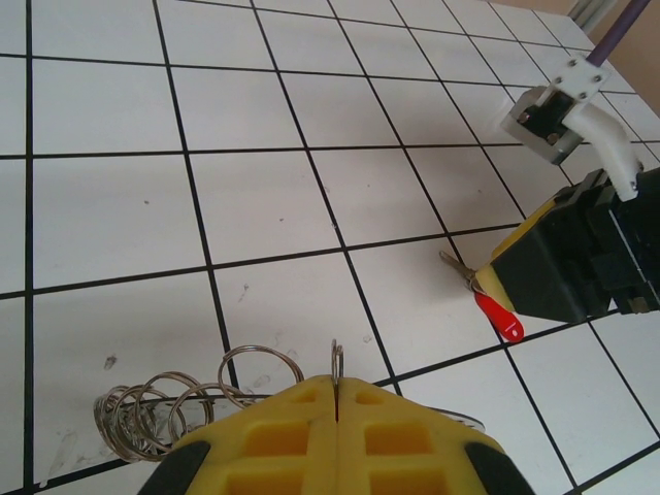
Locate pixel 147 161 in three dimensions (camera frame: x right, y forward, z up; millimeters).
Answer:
(-131, 295, 64)

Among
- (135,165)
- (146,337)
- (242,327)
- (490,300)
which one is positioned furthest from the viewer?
(490,300)

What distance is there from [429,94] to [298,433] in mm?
449

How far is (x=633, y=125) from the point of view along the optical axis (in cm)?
57.5

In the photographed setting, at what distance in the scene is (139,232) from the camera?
0.27m

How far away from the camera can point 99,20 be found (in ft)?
1.16

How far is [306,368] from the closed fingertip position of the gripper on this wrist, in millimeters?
165

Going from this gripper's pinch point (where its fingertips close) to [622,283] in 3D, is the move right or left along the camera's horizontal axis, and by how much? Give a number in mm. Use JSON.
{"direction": "right", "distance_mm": 144}

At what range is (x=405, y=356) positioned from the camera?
0.914 ft

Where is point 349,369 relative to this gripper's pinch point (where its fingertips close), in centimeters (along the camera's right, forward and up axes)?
(1.2, 16.7, -4.3)

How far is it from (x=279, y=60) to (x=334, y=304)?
26.0cm

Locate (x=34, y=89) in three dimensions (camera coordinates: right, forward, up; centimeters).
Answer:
(-21.6, 29.7, 11.8)

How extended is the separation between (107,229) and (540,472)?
323 millimetres

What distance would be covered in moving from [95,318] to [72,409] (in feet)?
0.16

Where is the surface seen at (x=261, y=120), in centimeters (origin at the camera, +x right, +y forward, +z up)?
(-5.8, 35.2, 11.2)

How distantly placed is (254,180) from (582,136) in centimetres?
21.7

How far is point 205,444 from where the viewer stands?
0.209ft

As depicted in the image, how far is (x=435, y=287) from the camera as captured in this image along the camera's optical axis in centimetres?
31.7

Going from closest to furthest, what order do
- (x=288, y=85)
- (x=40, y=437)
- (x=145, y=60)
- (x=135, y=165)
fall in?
(x=40, y=437)
(x=135, y=165)
(x=145, y=60)
(x=288, y=85)

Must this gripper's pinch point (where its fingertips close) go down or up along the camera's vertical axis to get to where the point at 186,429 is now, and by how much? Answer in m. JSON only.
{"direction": "down", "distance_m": 0.060}

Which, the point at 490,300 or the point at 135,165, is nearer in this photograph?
the point at 135,165

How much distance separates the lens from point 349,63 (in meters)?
0.43

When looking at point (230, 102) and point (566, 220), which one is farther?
point (230, 102)

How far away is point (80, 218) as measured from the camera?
258 millimetres

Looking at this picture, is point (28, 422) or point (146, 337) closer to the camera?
point (28, 422)

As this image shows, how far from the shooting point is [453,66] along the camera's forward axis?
0.50 meters

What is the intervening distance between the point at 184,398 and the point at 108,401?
1.51 inches
